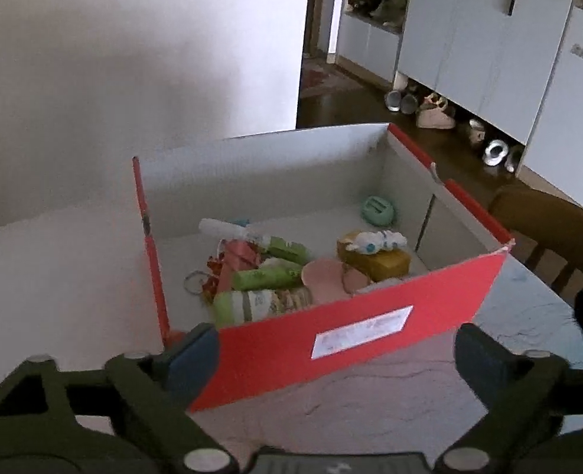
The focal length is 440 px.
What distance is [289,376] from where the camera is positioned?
33.3 centimetres

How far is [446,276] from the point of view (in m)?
0.31

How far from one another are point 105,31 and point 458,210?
949mm

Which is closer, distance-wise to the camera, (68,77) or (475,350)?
(475,350)

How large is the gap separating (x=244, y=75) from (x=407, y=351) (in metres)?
1.05

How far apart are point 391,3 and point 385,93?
613mm

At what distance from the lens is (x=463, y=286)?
339 mm

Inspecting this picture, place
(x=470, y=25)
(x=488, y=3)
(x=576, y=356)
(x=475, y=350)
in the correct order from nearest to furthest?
(x=475, y=350)
(x=576, y=356)
(x=488, y=3)
(x=470, y=25)

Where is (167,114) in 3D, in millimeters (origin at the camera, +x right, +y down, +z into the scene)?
(-352, -338, 1171)

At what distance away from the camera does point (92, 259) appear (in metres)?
0.44

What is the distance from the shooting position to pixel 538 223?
0.55 m

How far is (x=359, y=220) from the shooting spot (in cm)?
50.8

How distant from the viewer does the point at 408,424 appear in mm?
323

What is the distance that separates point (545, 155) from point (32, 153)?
2077mm

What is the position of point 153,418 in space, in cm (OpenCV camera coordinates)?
(-2.5, 3.2, 7.1)

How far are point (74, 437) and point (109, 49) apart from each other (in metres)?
1.11

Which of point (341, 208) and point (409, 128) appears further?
point (409, 128)

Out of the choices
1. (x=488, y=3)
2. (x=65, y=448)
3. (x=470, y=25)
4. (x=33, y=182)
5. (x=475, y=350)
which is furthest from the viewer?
(x=470, y=25)

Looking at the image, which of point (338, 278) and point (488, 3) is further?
point (488, 3)

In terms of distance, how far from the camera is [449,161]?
2121 mm

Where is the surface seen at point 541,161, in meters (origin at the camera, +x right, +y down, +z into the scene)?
(1.200, -0.362, 1.865)

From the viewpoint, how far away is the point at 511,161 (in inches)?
80.07

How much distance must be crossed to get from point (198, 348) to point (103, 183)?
119.9cm
